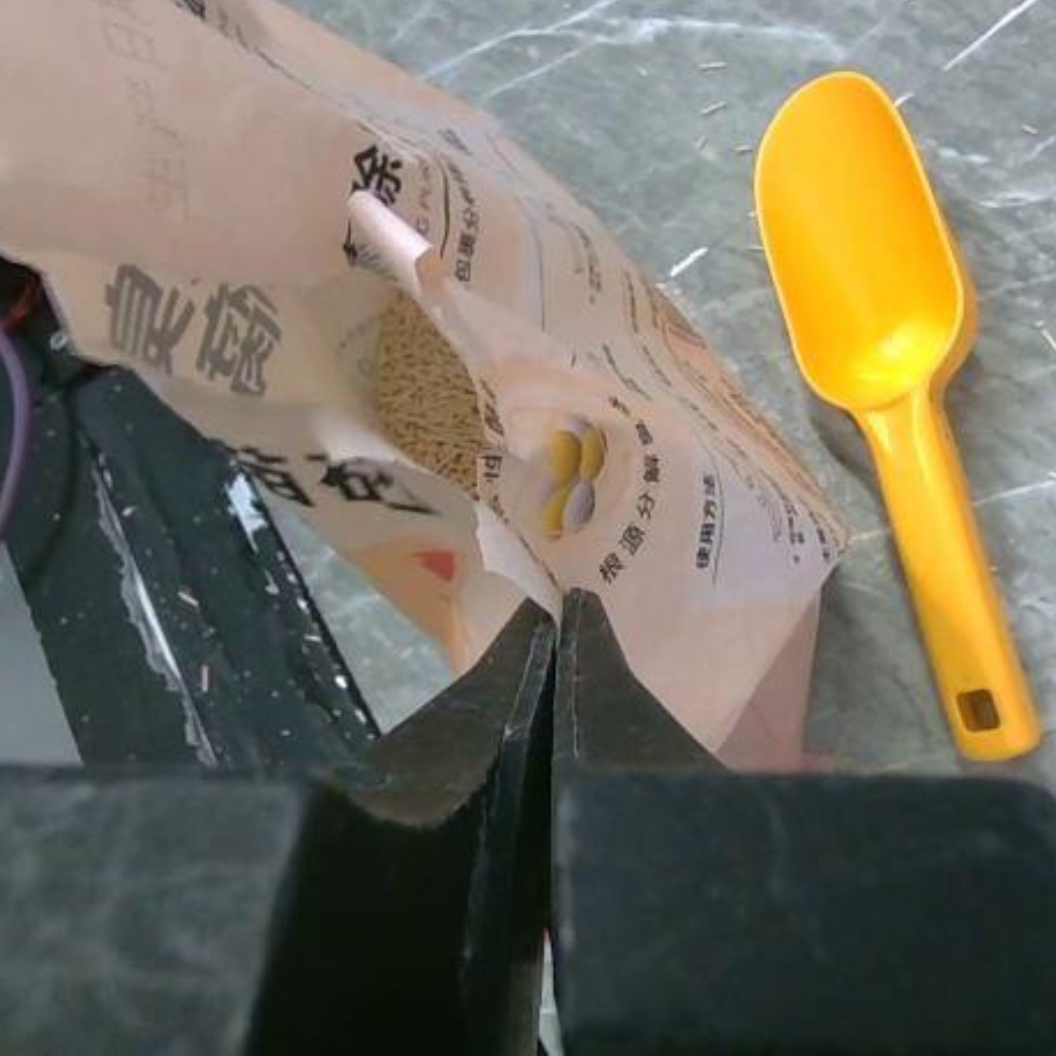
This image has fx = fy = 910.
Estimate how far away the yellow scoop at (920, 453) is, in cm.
29.3
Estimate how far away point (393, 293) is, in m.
0.145
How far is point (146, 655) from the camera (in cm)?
37.9
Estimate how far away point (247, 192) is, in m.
0.125
